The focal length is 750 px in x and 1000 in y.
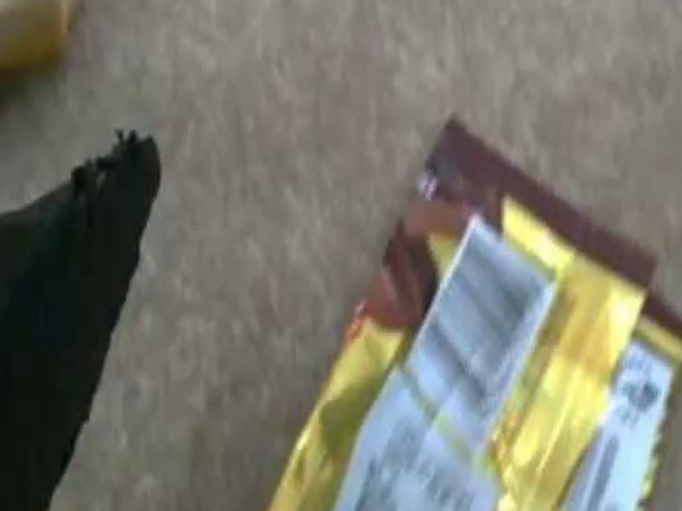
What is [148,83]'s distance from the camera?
0.204 metres

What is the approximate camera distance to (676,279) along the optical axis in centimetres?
19.7

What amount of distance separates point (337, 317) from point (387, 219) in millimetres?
25

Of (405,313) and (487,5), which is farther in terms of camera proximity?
(487,5)

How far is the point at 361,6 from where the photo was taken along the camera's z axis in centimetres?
22.3

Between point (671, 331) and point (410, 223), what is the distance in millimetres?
68

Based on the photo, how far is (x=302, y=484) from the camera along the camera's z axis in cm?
15.6

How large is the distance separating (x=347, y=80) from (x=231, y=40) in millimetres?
34

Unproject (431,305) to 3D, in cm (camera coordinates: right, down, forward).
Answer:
(2.1, 0.9, 17.4)

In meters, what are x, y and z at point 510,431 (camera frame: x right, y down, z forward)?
(0.037, 0.029, 0.163)

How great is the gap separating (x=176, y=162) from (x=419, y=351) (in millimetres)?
74

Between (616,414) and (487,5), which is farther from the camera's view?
(487,5)

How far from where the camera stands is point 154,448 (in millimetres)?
168

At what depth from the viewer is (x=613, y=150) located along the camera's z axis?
21.2 cm

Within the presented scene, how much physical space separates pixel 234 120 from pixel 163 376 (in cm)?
5.6

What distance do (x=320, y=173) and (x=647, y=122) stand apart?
10.0 cm

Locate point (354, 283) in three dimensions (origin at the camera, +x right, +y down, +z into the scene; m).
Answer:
(0.004, 0.005, 0.188)

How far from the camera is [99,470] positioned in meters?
0.165

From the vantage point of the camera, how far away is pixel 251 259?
0.187 metres

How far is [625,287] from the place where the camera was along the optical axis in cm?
18.3

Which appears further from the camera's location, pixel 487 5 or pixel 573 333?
pixel 487 5
